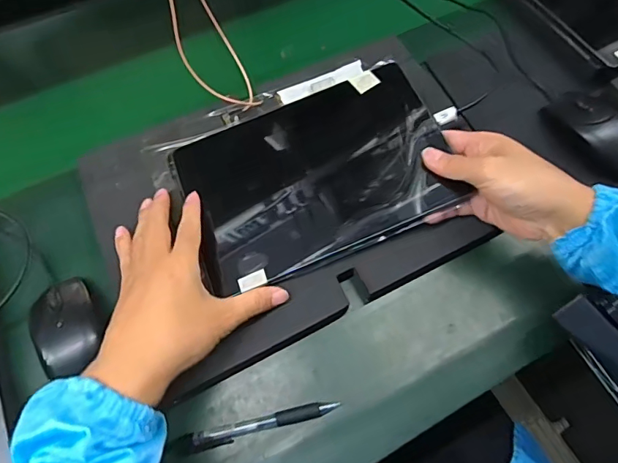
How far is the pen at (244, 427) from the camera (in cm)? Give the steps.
Opposite edges: (168, 448), (341, 404)
Actual size across the view ≈ 14.9 cm
Size in the image = √((341 − 168)² + (448 − 404)²) = 179 px
Focal length ≈ 460 px
Distance = focal length × actual size ÷ size in the image = 460 × 14.9 ÷ 179 = 38.3 cm
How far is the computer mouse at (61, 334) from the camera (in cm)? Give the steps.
Opposite edges: (49, 286), (83, 369)
Actual size across the view ≈ 8.1 cm
Size in the image = √((83 − 49)² + (369 − 286)²) = 90 px
Distance = focal length × actual size ÷ size in the image = 460 × 8.1 ÷ 90 = 41.4 cm
